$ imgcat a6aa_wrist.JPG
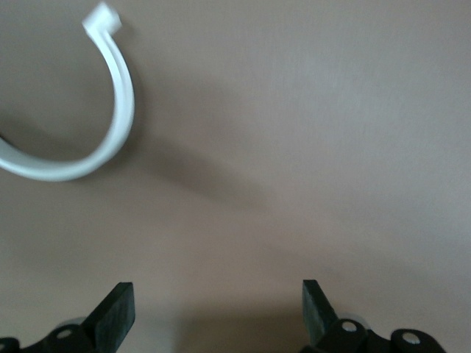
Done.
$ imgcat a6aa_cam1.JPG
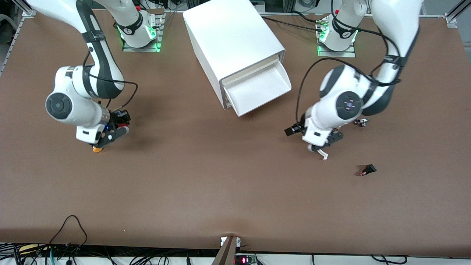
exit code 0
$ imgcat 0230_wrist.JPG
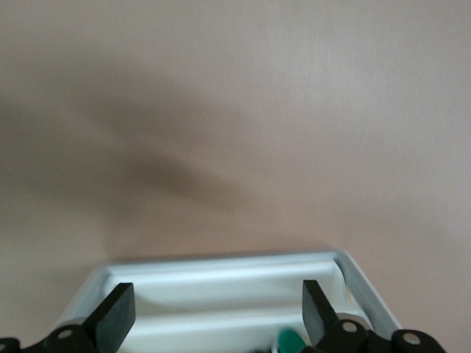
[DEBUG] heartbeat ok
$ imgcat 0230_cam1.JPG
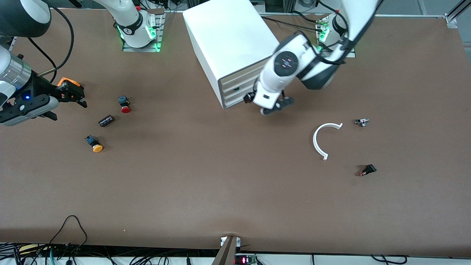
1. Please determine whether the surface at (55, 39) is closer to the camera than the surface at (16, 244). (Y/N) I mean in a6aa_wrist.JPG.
Y
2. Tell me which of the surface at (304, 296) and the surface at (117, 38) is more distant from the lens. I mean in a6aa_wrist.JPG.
The surface at (117, 38)
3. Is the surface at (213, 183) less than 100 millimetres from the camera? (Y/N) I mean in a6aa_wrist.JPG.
N
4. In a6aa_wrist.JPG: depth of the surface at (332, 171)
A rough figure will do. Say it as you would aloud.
Two hundred ninety-five millimetres
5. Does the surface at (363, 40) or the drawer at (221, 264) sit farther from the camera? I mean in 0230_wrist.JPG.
The drawer at (221, 264)
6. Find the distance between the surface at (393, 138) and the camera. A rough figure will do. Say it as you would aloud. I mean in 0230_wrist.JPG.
Two hundred eighty-eight millimetres
